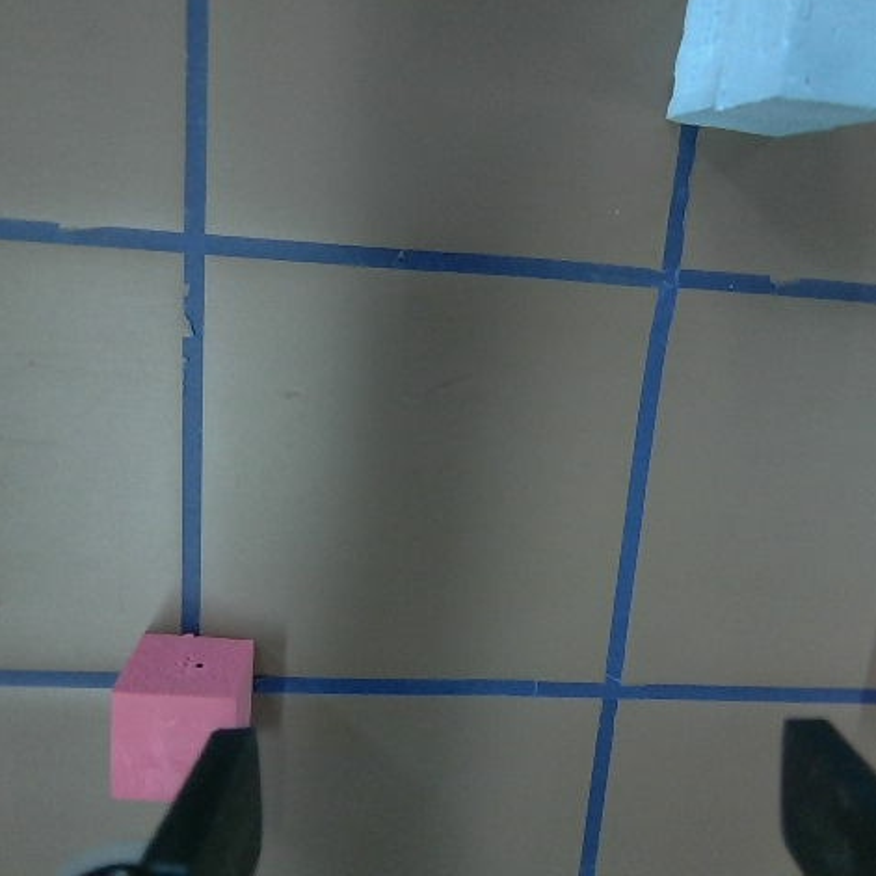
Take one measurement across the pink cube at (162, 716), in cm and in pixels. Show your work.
Actual span ≈ 6.5 cm
Edge pixels: (111, 714), (249, 722)
Span in the image = √((249 - 111)² + (722 - 714)²) = 138 px
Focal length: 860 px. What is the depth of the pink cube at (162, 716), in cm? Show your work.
Distance = focal length · actual span / span in the image = 860 · 6.5 / 138 = 40.5 cm
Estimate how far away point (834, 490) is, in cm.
48.3
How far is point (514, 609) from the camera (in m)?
0.484
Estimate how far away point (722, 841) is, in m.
0.536
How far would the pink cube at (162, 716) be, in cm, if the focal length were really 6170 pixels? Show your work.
Distance = focal length · actual span / span in the image = 6170 · 6.5 / 138 = 290.6 cm
